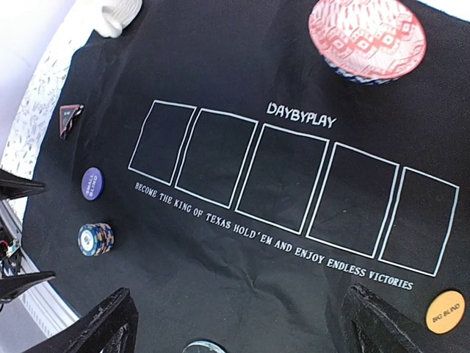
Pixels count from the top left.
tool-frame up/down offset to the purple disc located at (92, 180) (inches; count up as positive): -2.2
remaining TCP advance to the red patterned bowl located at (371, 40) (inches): 8.2
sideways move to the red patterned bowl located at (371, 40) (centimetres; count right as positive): 15.2
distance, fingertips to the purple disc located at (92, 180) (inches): 12.3
